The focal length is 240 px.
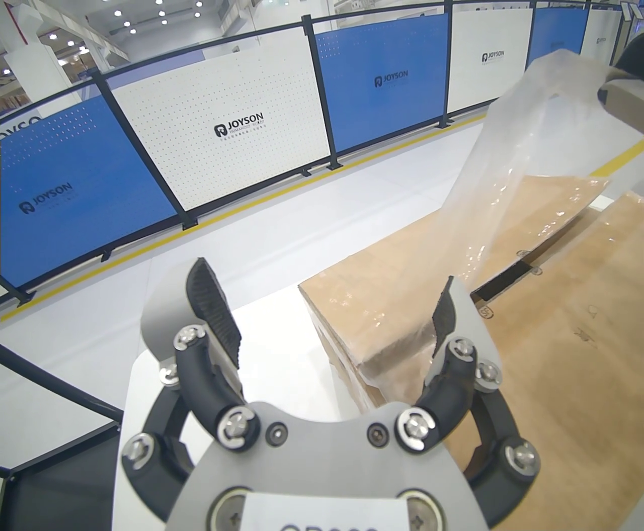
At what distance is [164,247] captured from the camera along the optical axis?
1966 mm

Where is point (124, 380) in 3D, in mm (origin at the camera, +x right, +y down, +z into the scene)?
(-998, 557, 1113)

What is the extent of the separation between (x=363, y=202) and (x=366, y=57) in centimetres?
135.3

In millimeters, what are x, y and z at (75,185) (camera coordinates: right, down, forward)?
(-1814, -583, 1602)

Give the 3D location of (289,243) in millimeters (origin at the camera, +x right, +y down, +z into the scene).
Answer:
(-267, -158, 1665)

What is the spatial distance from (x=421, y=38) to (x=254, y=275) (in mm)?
2616

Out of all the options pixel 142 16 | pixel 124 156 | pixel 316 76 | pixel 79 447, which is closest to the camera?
pixel 79 447

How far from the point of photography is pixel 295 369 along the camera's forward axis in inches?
13.64

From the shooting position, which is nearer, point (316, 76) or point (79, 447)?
point (79, 447)

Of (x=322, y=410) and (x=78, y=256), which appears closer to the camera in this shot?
(x=322, y=410)

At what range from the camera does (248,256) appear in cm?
164.6

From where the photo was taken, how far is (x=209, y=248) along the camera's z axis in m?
1.826

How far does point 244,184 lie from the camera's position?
7.168 ft

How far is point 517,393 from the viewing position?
128mm

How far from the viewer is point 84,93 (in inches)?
53.75

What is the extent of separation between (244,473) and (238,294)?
4.741 feet

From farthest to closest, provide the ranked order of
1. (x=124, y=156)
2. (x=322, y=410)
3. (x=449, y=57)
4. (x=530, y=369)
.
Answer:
(x=449, y=57)
(x=124, y=156)
(x=322, y=410)
(x=530, y=369)

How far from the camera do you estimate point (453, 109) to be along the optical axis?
2.651m

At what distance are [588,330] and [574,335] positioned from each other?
1.1 cm

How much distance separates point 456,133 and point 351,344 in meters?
3.093

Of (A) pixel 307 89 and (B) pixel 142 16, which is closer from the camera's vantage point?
(A) pixel 307 89

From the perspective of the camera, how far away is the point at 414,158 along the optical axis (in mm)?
2261

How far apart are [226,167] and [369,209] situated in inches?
50.48
